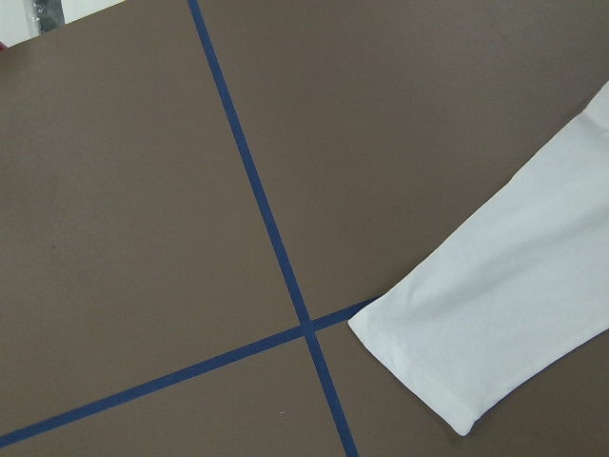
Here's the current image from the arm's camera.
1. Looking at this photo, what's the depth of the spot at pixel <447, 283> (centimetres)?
around 39.4 cm
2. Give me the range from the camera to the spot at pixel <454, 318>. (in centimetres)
around 38.8 cm
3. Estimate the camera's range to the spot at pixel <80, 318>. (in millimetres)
around 419 mm
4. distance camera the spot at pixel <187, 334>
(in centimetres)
around 40.7 cm
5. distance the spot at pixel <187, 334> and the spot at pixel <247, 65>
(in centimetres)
around 27.6 cm
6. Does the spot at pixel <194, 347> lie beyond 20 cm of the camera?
yes
